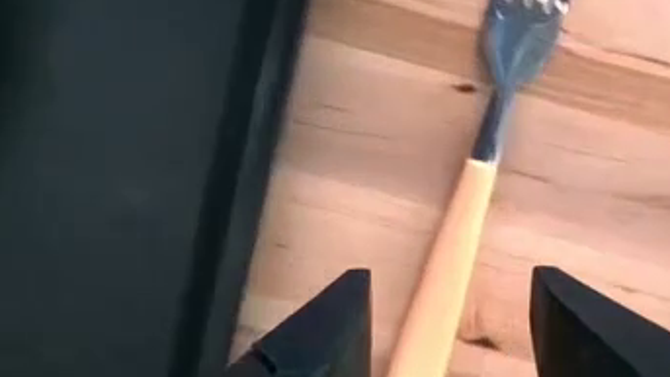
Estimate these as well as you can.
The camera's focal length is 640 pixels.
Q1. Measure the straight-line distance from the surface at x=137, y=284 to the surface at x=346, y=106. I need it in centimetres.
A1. 9.5 centimetres.

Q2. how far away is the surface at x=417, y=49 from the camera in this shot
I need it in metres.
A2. 0.200 metres.

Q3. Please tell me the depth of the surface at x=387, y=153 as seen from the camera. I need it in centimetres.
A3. 20.8 centimetres.

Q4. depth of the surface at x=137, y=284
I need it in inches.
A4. 8.8 inches.

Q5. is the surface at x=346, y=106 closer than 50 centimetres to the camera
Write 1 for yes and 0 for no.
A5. 1

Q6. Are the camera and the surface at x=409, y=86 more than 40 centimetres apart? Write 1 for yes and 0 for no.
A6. 0

